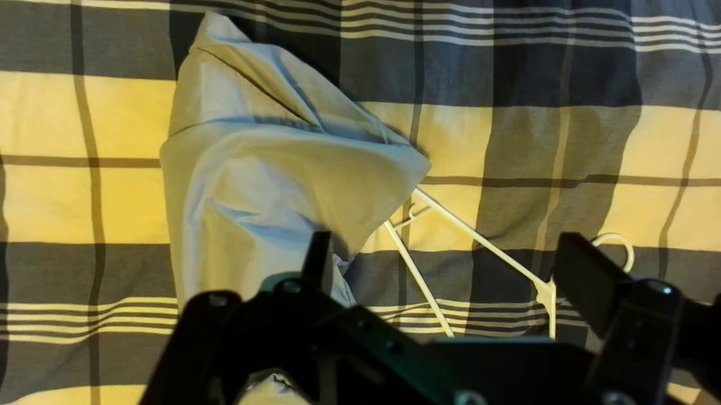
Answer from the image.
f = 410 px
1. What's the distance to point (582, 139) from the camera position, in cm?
Roughly 42.7 centimetres
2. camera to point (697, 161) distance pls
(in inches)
Roughly 17.6 inches
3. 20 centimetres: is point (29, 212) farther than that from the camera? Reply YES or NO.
YES
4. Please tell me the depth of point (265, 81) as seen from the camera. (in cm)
Roughly 35.0 centimetres
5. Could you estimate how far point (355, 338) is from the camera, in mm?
Roughly 87 millimetres
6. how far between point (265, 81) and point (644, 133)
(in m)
Roughly 0.388 metres
